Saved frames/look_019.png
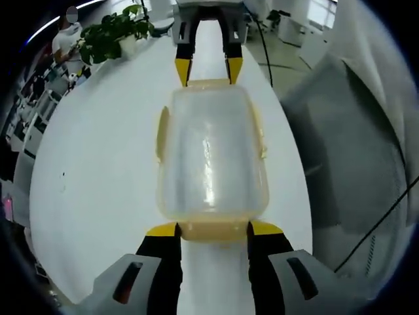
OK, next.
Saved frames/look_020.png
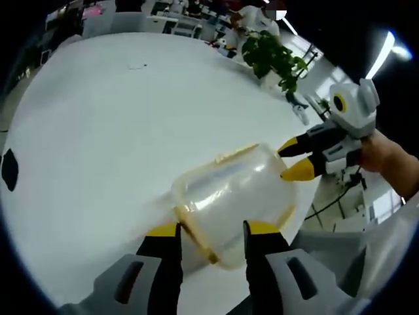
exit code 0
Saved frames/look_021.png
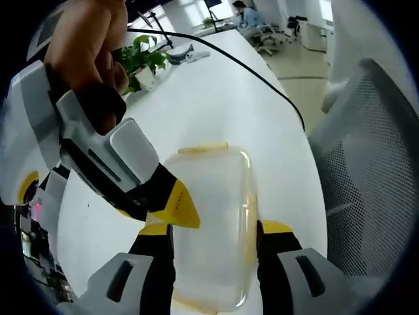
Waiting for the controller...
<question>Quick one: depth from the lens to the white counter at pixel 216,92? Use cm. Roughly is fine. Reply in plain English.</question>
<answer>Close to 35 cm.</answer>
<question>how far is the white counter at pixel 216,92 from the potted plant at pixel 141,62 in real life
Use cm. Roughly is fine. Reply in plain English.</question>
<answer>My estimate is 42 cm.</answer>
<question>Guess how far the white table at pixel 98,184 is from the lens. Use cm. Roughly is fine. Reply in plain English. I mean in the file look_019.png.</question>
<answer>About 21 cm.</answer>
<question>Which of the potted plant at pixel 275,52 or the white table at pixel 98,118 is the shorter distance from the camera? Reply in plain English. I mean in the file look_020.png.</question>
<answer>It looks like the white table is nearer.</answer>
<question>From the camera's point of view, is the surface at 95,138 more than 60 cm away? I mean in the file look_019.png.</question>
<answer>nope</answer>
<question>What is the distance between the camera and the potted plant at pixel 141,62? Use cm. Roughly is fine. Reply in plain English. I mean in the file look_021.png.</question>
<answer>Estimated at 44 cm.</answer>
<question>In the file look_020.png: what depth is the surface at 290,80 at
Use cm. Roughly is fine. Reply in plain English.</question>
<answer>Approximately 53 cm.</answer>
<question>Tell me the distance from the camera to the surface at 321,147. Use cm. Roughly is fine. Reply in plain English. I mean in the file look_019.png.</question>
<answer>Its depth is about 21 cm.</answer>
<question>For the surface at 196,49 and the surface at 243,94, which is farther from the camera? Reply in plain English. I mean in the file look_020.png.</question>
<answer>the surface at 196,49</answer>
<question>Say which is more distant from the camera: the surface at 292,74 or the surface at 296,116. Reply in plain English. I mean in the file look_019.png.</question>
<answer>That's the surface at 292,74.</answer>
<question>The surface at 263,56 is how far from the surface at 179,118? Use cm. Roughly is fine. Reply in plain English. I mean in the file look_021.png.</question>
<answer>274 cm or so.</answer>
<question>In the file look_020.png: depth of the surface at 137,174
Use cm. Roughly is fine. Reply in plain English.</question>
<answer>Somewhere near 17 cm.</answer>
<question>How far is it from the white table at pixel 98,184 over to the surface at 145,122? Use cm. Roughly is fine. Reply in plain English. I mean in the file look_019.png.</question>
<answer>Somewhere around 17 cm.</answer>
